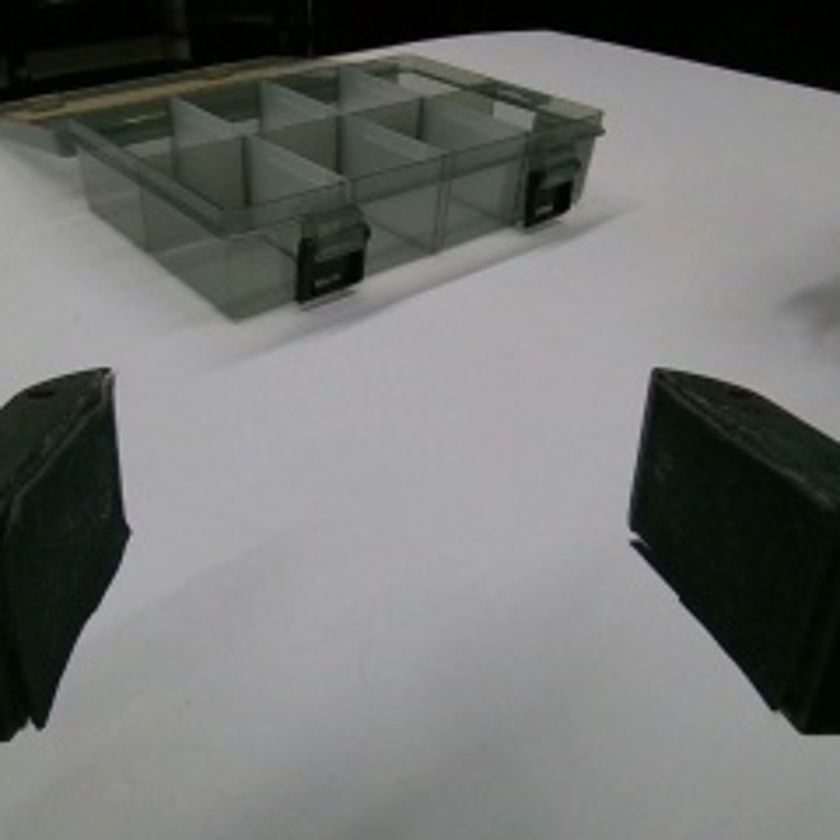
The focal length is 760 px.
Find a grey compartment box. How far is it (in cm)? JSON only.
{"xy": [299, 173], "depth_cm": 27.6}
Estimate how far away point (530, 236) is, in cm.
33.0
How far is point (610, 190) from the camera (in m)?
0.374
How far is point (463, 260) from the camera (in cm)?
31.0
